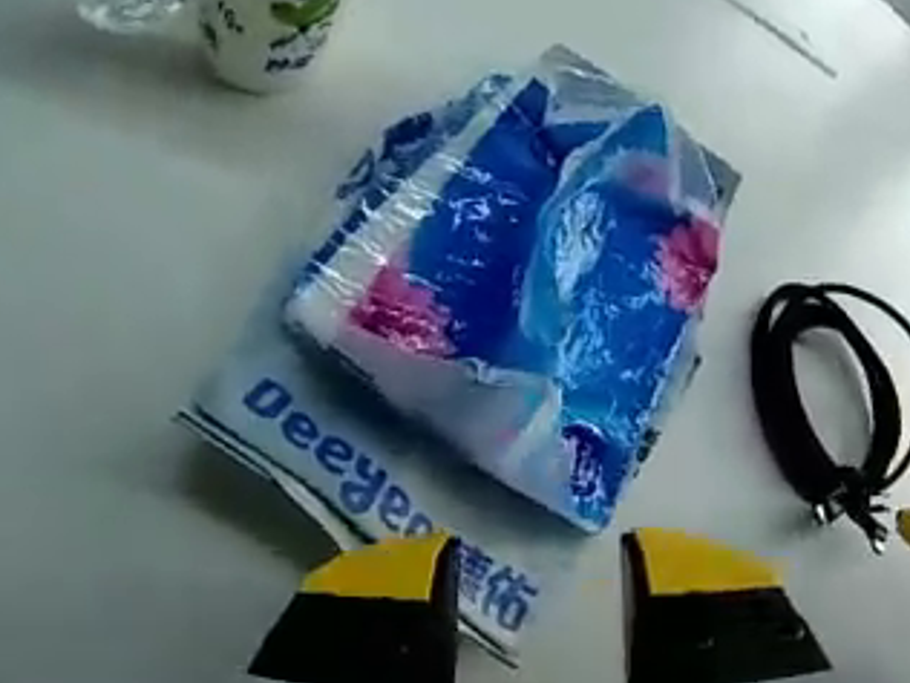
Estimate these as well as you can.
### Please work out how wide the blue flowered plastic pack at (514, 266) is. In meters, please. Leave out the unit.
0.133

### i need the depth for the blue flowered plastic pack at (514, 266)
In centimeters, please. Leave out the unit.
17.6

